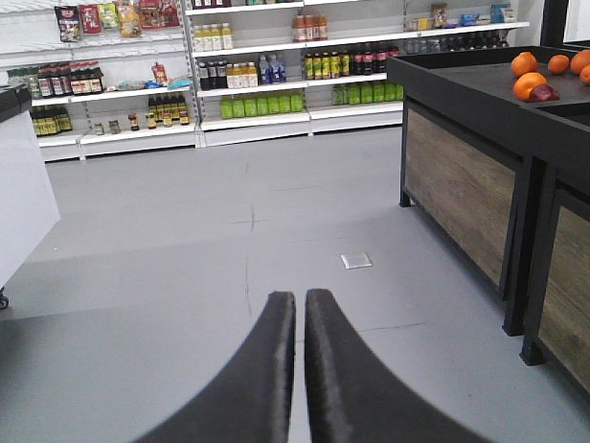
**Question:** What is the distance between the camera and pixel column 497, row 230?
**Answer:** 1.53m

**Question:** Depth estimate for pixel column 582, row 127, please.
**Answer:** 1.01m

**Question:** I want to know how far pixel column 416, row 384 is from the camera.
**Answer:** 1.39m

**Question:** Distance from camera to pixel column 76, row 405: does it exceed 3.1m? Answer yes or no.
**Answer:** No

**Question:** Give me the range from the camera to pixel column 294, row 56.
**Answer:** 4.07m

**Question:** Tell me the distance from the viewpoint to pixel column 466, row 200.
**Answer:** 1.72m

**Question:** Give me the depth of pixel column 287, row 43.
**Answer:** 3.87m

